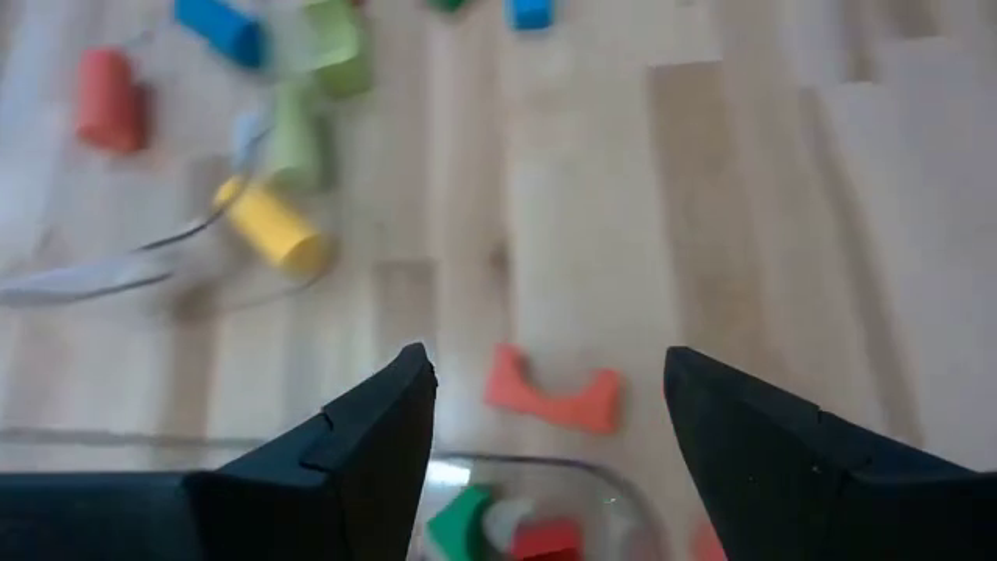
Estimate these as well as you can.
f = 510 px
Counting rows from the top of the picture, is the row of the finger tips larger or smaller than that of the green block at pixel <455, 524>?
smaller
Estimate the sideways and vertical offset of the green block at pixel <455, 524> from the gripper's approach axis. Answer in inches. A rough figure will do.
left: 1 in, then down: 5 in
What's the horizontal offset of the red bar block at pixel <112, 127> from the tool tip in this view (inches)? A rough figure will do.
left: 10 in
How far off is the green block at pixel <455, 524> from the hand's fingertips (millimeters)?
143 mm
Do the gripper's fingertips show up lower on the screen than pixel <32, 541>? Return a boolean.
false
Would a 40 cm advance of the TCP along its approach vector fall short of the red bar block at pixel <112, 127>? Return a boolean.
false
